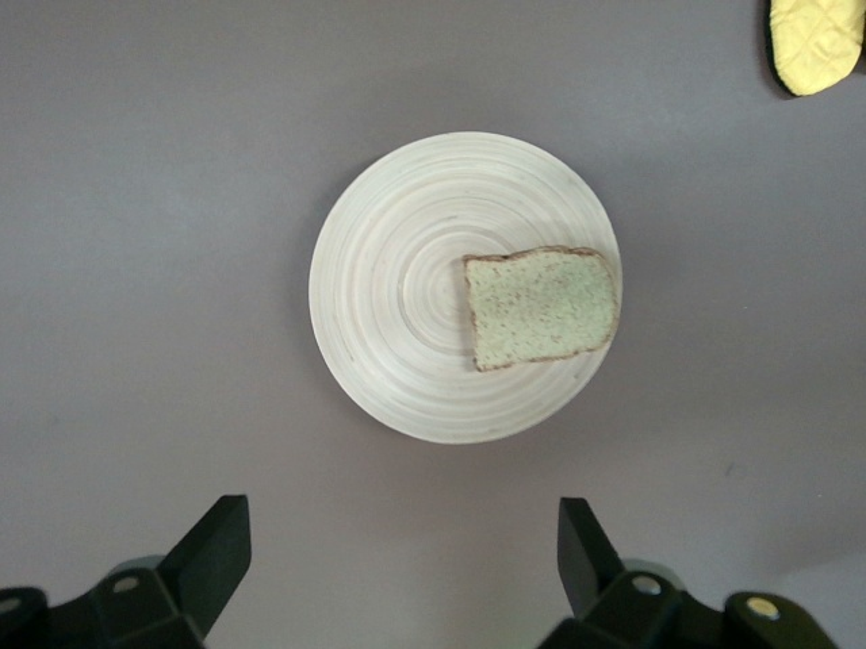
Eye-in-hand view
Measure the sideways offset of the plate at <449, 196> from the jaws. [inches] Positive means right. 0.9
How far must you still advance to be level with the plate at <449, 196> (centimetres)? 35.0
